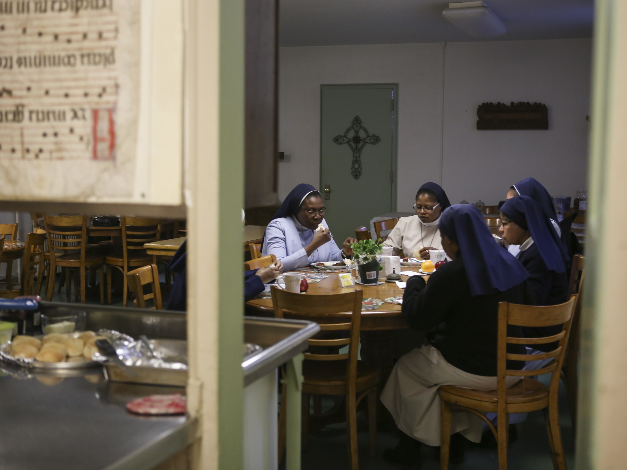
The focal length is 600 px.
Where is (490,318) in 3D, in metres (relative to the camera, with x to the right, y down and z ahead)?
(0.78, 0.37, 2.61)

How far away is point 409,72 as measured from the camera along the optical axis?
8.27m

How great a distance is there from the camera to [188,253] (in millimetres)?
1043

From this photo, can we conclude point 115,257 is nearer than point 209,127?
No

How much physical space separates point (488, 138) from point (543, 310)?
20.0ft

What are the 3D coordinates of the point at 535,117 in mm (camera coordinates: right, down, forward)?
(2898, -1537, 7735)

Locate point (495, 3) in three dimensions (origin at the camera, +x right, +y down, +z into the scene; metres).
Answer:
(1.89, -2.41, 6.19)

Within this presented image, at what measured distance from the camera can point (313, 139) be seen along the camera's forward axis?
8.64 m

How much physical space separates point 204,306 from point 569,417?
304cm

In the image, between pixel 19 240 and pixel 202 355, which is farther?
pixel 19 240

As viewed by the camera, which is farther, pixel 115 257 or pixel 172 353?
pixel 115 257

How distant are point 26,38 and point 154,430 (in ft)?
2.43

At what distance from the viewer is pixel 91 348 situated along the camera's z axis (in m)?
1.46

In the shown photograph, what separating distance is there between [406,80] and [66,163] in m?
7.70

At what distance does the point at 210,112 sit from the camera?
1.01m

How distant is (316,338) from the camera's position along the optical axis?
2.95 metres

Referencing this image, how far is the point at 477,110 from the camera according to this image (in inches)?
316

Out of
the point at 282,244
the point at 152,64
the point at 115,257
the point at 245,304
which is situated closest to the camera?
the point at 152,64

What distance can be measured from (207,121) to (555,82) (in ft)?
25.6

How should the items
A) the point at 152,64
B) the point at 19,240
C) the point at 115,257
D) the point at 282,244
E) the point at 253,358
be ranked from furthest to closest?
1. the point at 19,240
2. the point at 115,257
3. the point at 282,244
4. the point at 253,358
5. the point at 152,64

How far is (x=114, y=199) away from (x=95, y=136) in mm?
116

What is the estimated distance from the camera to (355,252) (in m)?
3.31

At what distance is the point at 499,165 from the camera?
806cm
